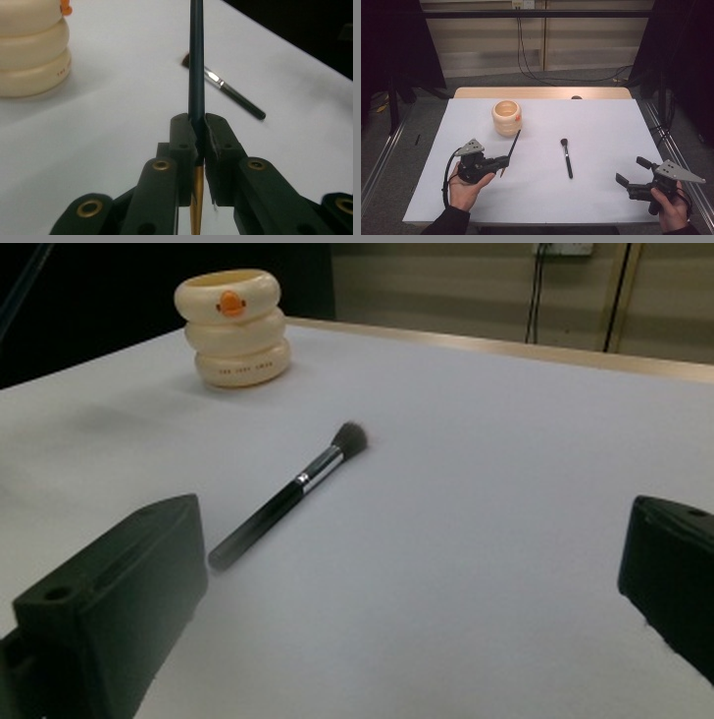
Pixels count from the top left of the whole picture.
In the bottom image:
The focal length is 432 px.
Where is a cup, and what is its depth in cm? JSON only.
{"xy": [233, 327], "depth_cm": 40.7}
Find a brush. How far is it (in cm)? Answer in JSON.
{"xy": [294, 492], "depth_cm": 27.4}
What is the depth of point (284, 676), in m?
0.18
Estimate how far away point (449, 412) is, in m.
0.36
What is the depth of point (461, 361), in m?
0.46
